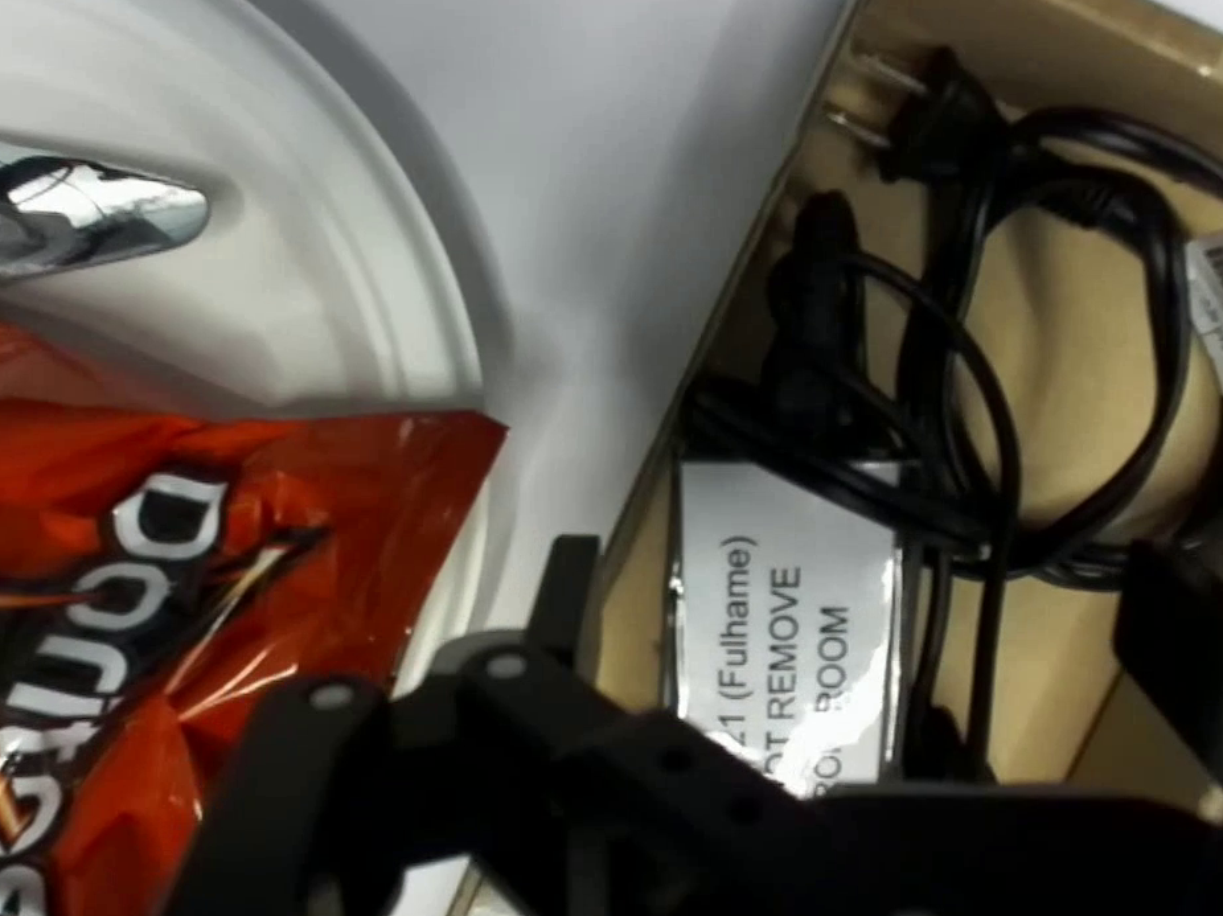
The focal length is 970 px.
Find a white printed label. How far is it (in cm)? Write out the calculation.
Position in the image: (788, 606)
Endpoints: (673, 626), (893, 629)
Apparent span = √((893 − 673)² + (629 − 626)²) = 220 px
Physical span ≈ 4.2 cm
Depth = focal length × physical span ÷ apparent span = 970 × 4.2 ÷ 220 = 18.5 cm
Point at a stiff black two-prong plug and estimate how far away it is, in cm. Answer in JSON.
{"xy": [944, 124], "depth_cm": 19.4}
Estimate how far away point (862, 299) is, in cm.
20.6
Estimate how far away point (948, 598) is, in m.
0.197
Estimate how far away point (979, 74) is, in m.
0.196
